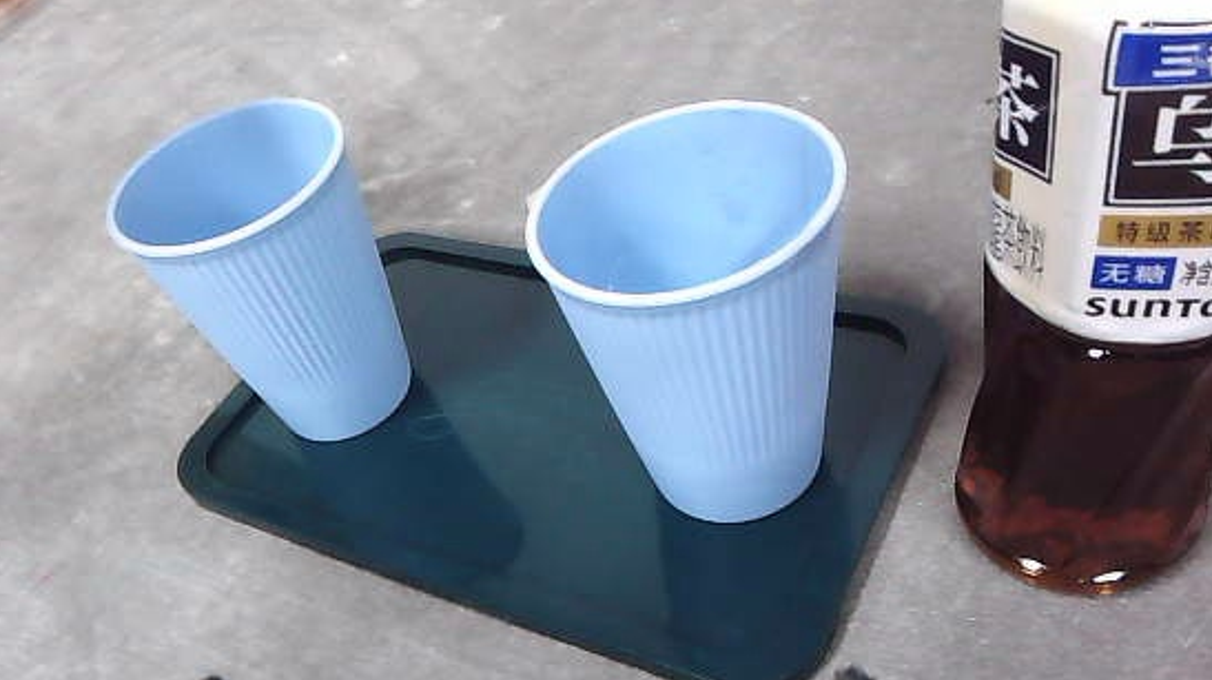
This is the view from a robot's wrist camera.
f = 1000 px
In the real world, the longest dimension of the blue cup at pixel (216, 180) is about 122 mm.
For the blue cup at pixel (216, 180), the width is 69 mm.
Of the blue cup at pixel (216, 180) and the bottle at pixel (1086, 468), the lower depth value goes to the bottle.
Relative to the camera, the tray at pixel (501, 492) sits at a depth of 361 mm.
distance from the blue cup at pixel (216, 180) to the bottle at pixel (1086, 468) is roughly 303 mm
